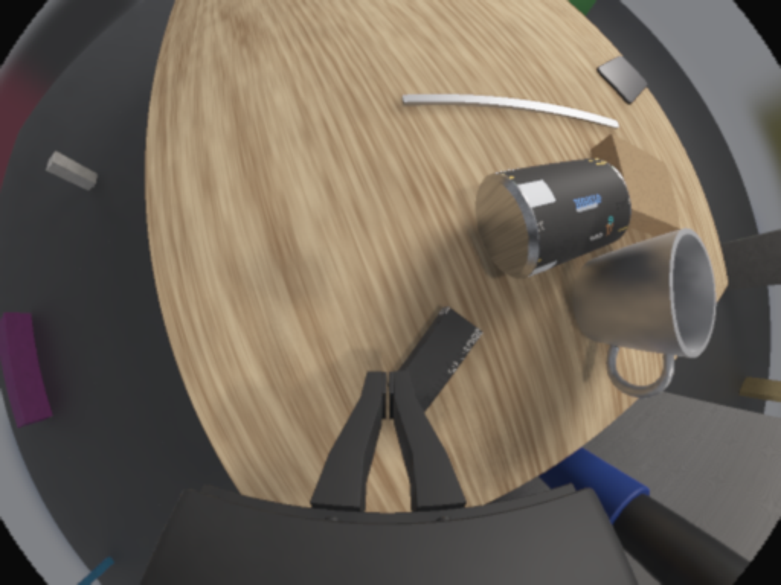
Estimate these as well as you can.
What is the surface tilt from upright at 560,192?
Approximately 81°

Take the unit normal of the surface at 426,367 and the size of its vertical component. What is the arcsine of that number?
Approximately 90°

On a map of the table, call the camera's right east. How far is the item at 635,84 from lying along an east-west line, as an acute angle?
Approximately 42°

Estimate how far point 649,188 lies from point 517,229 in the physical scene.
Approximately 20.3 centimetres

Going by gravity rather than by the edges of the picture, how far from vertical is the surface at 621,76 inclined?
Approximately 90°

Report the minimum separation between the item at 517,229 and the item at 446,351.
Approximately 4.3 centimetres

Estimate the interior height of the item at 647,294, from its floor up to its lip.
Approximately 10.1 centimetres

